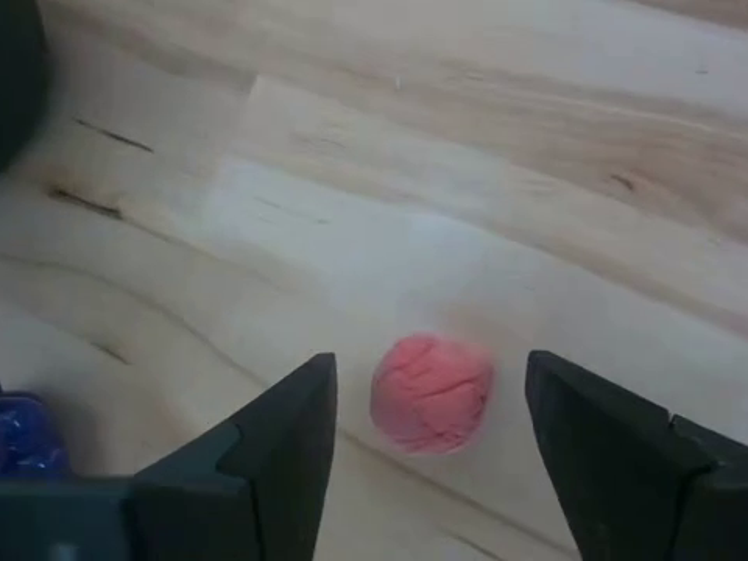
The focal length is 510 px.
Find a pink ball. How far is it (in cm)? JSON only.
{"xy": [433, 376], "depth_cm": 11.6}
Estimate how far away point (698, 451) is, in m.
0.06
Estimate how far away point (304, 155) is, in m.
0.13
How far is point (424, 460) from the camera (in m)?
0.12
